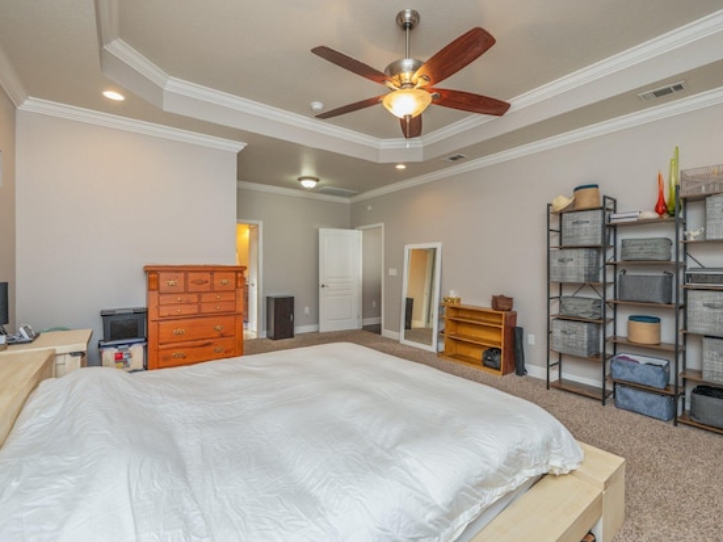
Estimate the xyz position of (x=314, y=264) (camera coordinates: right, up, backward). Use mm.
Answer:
(-849, 121, -6816)

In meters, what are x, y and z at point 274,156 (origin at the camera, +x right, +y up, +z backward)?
(-1.05, 1.40, -4.56)

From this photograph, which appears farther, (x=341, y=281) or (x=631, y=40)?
(x=341, y=281)

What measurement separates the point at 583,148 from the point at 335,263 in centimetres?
436

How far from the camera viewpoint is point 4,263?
296 cm

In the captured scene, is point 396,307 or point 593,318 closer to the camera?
point 593,318

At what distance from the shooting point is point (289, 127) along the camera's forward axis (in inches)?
157

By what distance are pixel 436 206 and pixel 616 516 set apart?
4.22 metres

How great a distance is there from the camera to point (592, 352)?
10.9 feet

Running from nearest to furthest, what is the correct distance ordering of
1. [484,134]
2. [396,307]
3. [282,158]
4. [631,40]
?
[631,40], [484,134], [282,158], [396,307]

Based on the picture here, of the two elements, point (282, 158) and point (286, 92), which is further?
point (282, 158)

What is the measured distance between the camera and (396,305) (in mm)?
6077

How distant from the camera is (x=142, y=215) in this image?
3.73 m

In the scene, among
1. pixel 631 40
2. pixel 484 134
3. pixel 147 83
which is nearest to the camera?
pixel 631 40

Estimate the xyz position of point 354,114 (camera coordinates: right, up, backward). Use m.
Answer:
(-0.06, 1.65, -3.90)

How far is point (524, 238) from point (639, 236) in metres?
1.15

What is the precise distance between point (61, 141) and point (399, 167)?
3532mm

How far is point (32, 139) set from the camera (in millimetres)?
3269

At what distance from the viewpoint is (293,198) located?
21.5 feet

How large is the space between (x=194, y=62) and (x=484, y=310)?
3744 millimetres

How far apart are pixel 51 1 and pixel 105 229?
1.98 metres

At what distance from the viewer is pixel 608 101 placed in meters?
2.92

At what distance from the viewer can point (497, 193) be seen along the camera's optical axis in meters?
4.41
